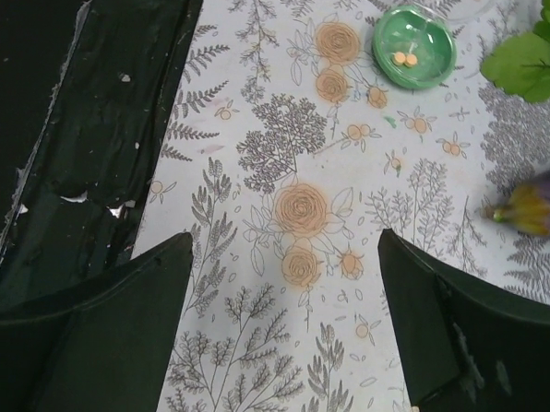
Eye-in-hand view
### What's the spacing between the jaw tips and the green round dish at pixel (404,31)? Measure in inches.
9.8

